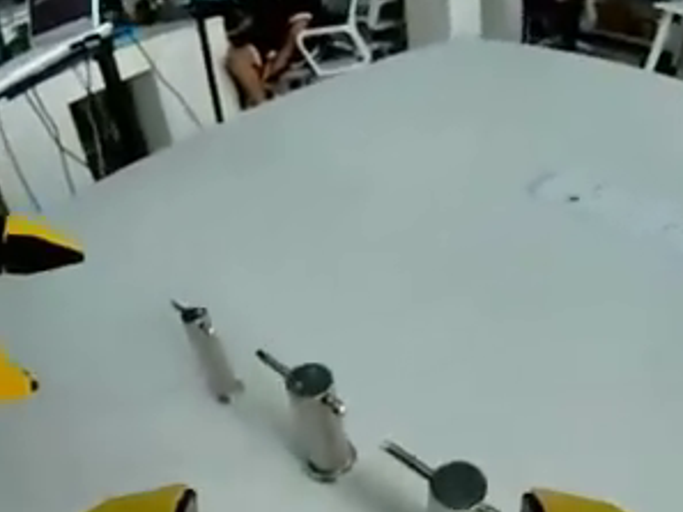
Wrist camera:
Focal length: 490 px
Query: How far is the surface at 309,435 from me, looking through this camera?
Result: The range from the camera to the surface at 309,435 is 20 cm.
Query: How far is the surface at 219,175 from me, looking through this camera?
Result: The range from the camera to the surface at 219,175 is 52 cm.
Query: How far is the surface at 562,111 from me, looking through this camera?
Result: The range from the camera to the surface at 562,111 is 58 cm.
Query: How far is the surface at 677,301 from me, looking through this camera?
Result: The range from the camera to the surface at 677,301 is 28 cm.
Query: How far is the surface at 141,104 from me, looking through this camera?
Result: The range from the camera to the surface at 141,104 is 207 cm.
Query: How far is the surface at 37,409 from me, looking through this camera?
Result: The range from the camera to the surface at 37,409 is 27 cm.
